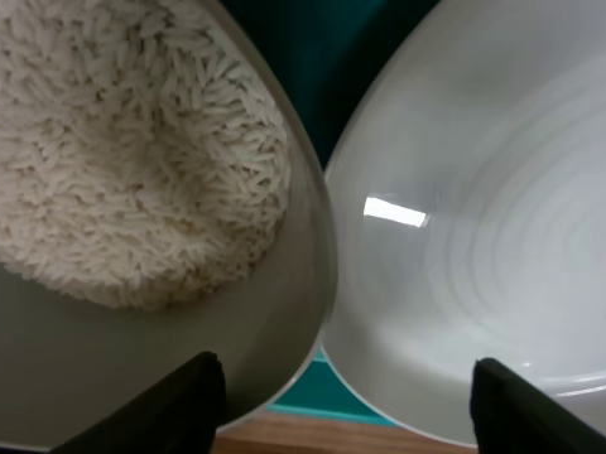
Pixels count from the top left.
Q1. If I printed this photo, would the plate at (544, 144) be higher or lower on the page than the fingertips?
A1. higher

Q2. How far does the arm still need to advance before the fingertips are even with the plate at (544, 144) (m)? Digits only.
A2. 0.032

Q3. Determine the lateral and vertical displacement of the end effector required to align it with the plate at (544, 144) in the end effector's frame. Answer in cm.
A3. right 5.1, then up 4.6

